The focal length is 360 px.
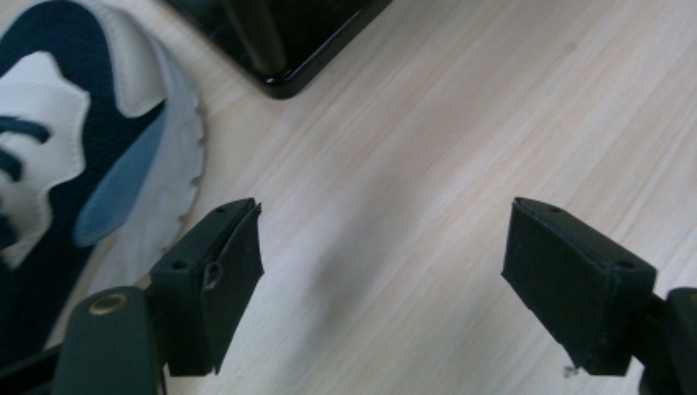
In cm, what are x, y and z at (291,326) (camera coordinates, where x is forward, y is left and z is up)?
(15.3, 2.5, -5.5)

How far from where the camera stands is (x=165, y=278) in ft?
0.213

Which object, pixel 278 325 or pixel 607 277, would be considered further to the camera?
pixel 278 325

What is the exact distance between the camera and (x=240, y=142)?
0.172 m

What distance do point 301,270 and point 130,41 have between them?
11.7cm

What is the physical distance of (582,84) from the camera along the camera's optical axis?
0.171 m

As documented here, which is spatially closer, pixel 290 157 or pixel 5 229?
pixel 5 229

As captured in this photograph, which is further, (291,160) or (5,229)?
(291,160)

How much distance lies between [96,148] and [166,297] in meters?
0.086

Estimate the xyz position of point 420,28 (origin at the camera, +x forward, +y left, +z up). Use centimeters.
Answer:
(18.2, -3.6, 8.6)

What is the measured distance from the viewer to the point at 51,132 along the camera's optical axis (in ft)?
0.380

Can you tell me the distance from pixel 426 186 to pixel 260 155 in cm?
7.9

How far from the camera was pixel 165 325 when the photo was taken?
2.65 inches

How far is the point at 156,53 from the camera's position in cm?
15.3

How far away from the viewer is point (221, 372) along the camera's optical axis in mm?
150

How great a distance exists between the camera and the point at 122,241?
0.137 m

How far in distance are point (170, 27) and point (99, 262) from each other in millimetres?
130

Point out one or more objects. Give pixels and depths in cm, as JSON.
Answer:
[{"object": "navy sneaker", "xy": [73, 157], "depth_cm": 11.7}]
